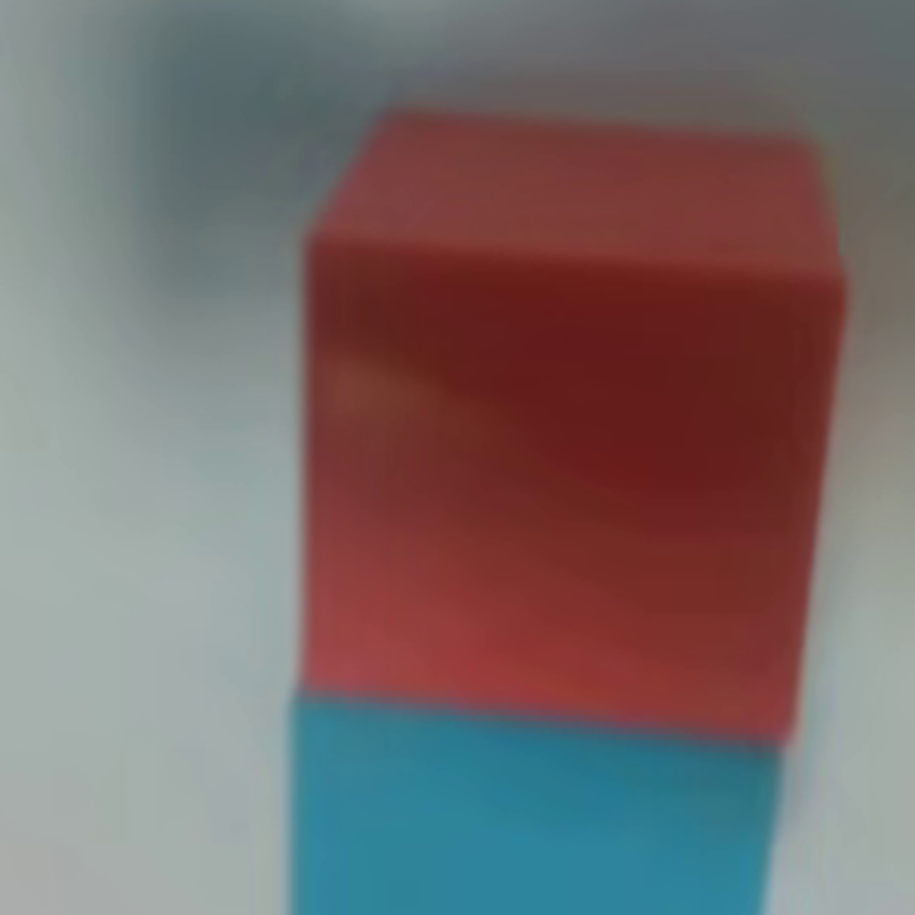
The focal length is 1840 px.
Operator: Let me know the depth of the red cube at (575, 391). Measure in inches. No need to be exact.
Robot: Roughly 6 inches from the viewpoint.
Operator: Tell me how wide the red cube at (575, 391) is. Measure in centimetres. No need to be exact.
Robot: It's about 4 centimetres across.
